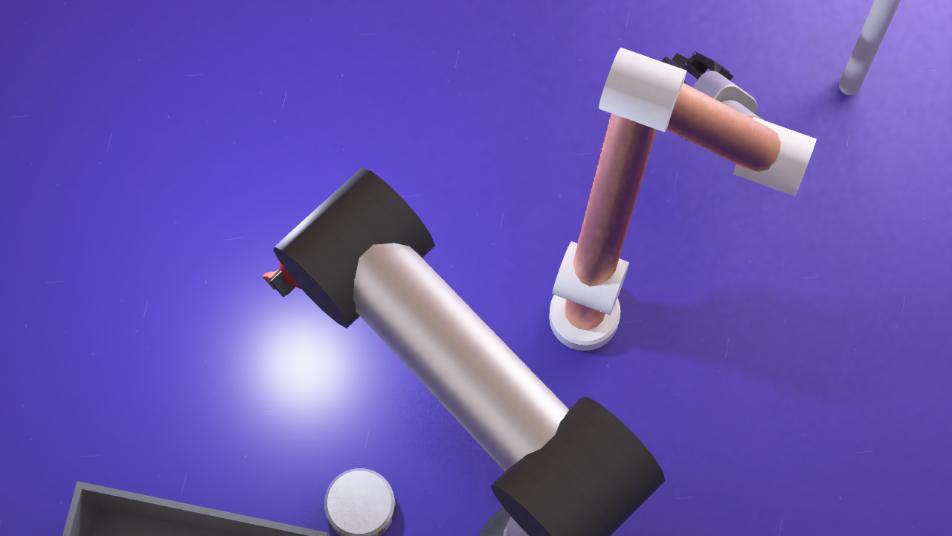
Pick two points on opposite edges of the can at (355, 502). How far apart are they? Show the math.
True size: about 8.4 cm
Opposite edges: (324, 502), (394, 502)
Size in the image = 394 - 324 = 70 px
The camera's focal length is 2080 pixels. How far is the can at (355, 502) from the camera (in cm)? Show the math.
Depth = focal length * true size / size in the image = 2080 * 8.4 / 70 = 249.6 cm
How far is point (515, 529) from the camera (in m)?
2.169
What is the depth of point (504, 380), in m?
1.939
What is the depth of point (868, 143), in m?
2.672
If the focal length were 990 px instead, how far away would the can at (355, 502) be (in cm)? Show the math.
Depth = focal length * true size / size in the image = 990 * 8.4 / 70 = 118.8 cm
